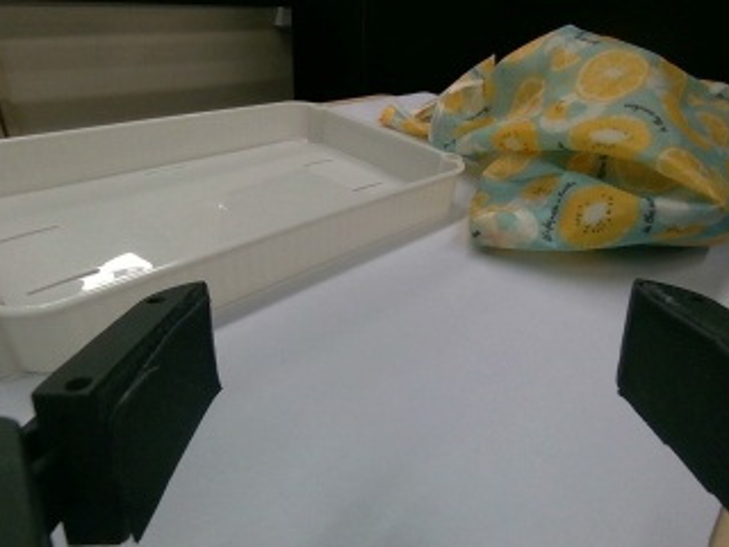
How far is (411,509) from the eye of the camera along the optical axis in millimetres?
181

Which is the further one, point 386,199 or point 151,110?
point 151,110

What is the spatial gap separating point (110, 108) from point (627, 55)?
1.563 metres

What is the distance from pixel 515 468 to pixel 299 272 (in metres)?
0.159

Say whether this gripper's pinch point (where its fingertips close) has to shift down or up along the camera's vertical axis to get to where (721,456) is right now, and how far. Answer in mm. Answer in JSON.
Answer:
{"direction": "down", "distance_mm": 20}

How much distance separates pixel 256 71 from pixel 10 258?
69.80 inches

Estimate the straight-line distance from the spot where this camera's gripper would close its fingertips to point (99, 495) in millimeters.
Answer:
70

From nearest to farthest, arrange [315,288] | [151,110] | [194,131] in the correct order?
1. [315,288]
2. [194,131]
3. [151,110]

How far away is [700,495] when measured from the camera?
0.198 m

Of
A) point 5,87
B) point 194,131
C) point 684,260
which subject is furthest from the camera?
point 5,87

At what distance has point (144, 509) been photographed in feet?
0.227

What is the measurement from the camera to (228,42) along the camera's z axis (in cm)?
173.6

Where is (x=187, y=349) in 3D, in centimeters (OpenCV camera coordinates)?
(-3.0, 1.3, 8.3)

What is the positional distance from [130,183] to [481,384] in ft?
0.981

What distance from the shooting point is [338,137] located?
0.474 metres

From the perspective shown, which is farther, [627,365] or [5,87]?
[5,87]

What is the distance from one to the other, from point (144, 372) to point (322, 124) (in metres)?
0.443

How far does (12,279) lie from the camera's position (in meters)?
0.268

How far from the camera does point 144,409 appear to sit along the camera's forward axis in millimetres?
69

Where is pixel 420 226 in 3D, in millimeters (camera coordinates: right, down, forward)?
(41, -34, 360)

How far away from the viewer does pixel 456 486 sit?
19.0 centimetres

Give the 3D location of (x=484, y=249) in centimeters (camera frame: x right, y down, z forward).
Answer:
(8.3, -1.7, 34.2)

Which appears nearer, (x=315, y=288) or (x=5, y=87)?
(x=315, y=288)

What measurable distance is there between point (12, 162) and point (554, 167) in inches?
14.63

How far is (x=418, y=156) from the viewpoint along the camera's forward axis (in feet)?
1.361

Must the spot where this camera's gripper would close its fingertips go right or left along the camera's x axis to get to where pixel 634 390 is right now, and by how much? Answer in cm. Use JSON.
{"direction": "right", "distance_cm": 4.0}

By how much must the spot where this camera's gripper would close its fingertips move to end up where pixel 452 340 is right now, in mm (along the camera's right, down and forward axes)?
(36, 28, 148)
